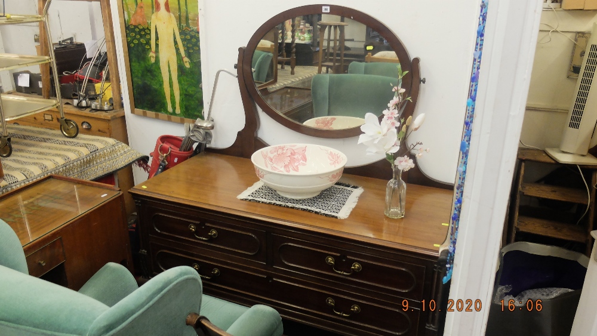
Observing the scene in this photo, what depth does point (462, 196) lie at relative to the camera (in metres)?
0.83

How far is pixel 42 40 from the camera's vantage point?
7.62 feet

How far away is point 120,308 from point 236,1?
4.88ft

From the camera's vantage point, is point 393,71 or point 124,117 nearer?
point 393,71

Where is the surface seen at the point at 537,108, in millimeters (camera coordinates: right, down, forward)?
(1129, -283, 2113)

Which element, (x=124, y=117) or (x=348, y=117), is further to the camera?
(x=124, y=117)

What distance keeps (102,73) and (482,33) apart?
2207mm

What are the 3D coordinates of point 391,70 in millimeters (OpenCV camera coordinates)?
(357, -374, 1715)

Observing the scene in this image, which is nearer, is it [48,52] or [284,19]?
[284,19]

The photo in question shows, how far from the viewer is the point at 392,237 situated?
1.44 m

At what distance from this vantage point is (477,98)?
2.47 ft

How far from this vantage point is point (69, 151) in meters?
2.03

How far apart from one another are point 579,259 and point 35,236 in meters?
2.02

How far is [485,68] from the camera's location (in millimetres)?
732

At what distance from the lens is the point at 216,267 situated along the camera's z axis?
177cm

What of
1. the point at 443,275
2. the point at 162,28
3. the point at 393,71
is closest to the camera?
the point at 443,275

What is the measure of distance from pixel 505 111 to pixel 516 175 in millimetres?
1444

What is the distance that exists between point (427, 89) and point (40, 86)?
2172 mm

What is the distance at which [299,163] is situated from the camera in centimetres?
189

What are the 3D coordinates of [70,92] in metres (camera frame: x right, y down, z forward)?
(-1.30, -0.43, 2.55)

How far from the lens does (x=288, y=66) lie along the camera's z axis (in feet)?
6.13

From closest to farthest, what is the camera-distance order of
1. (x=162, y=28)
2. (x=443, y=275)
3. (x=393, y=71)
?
(x=443, y=275), (x=393, y=71), (x=162, y=28)

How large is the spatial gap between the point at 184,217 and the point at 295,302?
0.54m
